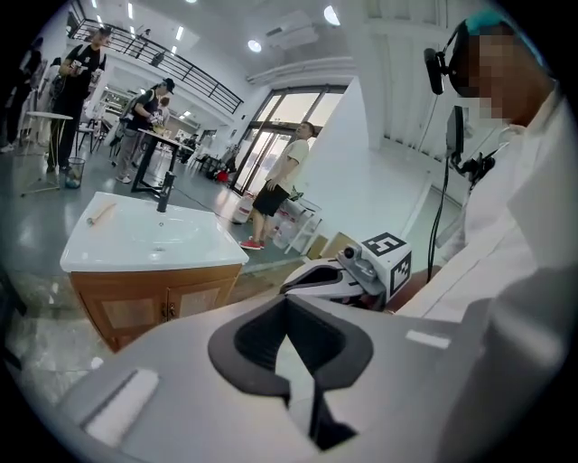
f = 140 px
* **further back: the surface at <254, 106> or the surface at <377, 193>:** surface at <254, 106>
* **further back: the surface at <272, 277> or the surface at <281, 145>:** surface at <281, 145>
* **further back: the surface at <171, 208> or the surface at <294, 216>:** surface at <294, 216>
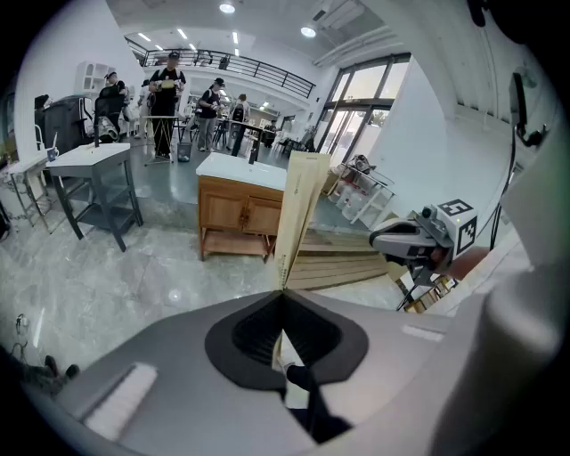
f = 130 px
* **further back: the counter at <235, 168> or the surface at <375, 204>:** surface at <375, 204>
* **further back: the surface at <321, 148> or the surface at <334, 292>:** surface at <321, 148>
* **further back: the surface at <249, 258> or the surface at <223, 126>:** surface at <223, 126>
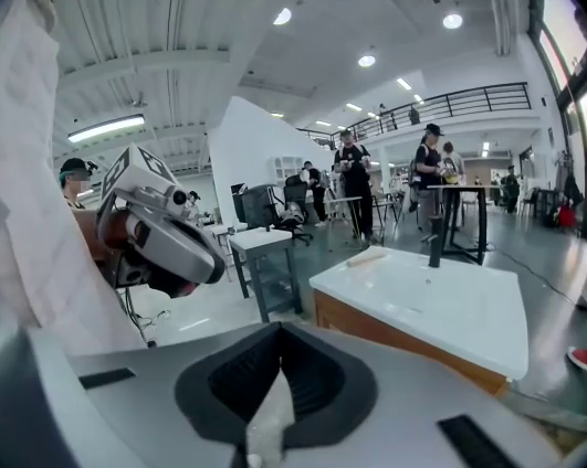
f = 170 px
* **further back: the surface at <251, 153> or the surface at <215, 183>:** surface at <251, 153>
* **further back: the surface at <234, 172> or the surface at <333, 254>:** surface at <234, 172>
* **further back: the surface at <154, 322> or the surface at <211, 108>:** surface at <211, 108>
